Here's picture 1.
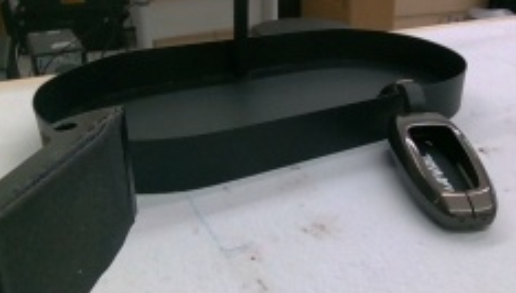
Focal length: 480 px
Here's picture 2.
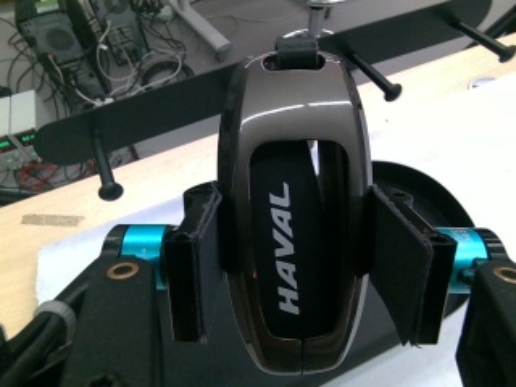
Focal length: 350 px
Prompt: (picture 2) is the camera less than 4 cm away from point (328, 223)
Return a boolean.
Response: false

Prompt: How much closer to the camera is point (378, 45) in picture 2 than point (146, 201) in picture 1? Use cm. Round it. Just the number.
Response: 6

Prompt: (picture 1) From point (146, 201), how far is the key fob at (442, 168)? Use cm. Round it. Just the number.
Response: 15

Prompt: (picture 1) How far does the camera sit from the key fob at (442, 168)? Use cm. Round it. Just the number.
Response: 23

